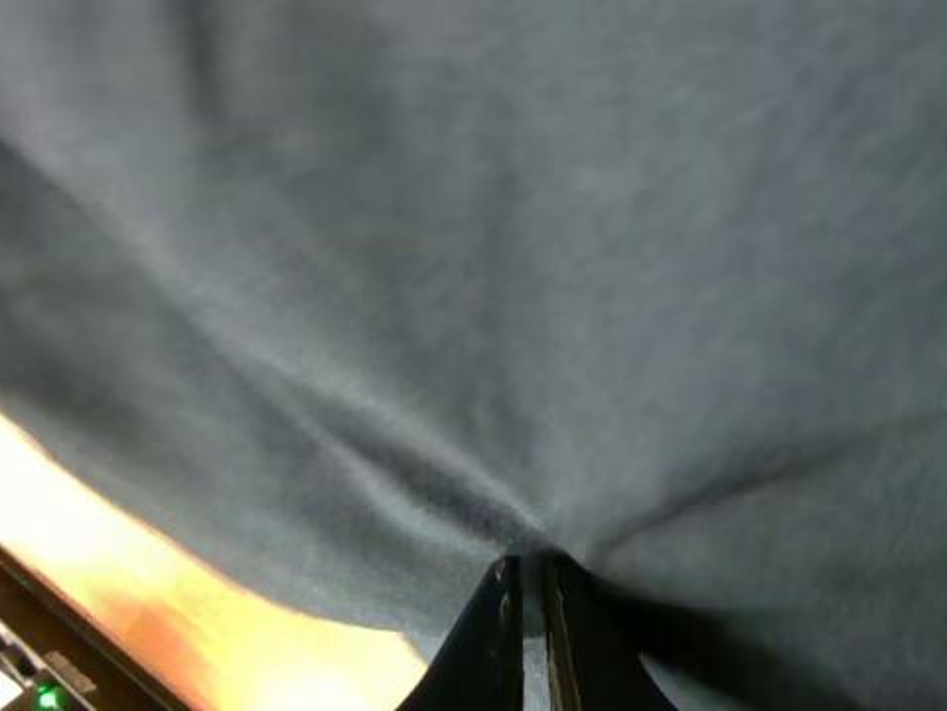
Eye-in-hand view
Operator: Is the fabric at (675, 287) positioned less than 4 inches from the arm's fingertips?
Robot: yes
